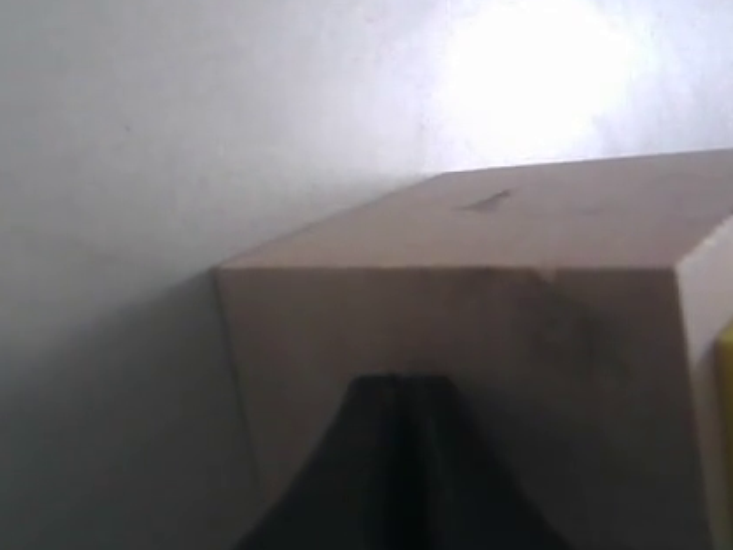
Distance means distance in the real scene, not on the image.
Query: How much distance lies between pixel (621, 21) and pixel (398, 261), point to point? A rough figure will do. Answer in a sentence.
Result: The vector from pixel (621, 21) to pixel (398, 261) has a length of 21 centimetres.
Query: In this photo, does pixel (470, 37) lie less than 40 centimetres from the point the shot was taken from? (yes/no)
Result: Yes
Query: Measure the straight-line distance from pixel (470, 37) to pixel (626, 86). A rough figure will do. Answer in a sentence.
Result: Between pixel (470, 37) and pixel (626, 86), the distance is 10 centimetres.
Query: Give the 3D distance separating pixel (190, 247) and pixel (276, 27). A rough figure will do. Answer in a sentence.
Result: The distance of pixel (190, 247) from pixel (276, 27) is about 5 centimetres.
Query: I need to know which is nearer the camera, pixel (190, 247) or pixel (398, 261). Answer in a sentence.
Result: Of pixel (190, 247) and pixel (398, 261), nearest the camera position is pixel (398, 261).
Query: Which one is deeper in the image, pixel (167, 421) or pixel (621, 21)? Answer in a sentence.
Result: Depth comparison of pixel (621, 21) and pixel (167, 421): the farther is pixel (621, 21).
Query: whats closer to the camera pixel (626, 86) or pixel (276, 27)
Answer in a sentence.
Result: Comparing pixel (626, 86) and pixel (276, 27), the smaller distance from the camera belongs to pixel (276, 27).
